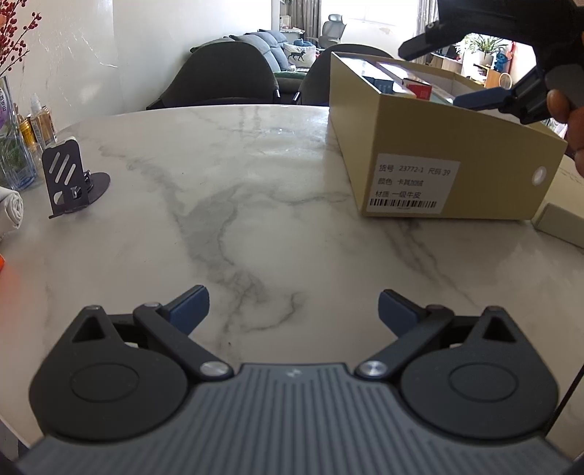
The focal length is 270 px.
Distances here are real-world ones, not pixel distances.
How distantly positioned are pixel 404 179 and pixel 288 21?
445.3 cm

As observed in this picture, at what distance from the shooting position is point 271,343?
0.512 feet

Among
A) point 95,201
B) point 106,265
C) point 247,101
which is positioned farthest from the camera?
point 247,101

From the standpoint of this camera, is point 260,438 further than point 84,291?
No

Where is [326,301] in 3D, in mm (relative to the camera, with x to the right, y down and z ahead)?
(22, 52, 179)

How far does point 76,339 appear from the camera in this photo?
0.061 meters

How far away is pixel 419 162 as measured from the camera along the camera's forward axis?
0.647ft

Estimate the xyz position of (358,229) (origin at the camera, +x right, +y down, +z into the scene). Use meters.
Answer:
(0.056, 0.003, 0.232)

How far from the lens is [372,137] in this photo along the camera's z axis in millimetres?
190

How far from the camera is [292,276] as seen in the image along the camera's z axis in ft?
0.641

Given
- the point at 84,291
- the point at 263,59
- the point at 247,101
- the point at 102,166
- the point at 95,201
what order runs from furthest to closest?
1. the point at 247,101
2. the point at 263,59
3. the point at 102,166
4. the point at 95,201
5. the point at 84,291

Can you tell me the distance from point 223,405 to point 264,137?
35.9cm

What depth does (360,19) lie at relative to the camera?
3426 millimetres

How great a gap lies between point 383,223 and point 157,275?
19.8 cm

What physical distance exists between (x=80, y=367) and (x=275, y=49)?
2739mm

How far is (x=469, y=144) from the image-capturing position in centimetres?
18.2

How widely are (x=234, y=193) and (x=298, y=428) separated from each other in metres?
0.242

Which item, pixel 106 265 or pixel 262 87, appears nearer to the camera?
pixel 106 265

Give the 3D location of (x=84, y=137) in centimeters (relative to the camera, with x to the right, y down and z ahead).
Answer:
(-42.2, -17.8, 40.8)

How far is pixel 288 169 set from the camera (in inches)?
11.93

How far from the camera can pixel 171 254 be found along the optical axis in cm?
20.5

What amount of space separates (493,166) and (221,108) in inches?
17.81

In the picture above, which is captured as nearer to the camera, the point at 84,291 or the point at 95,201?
the point at 84,291
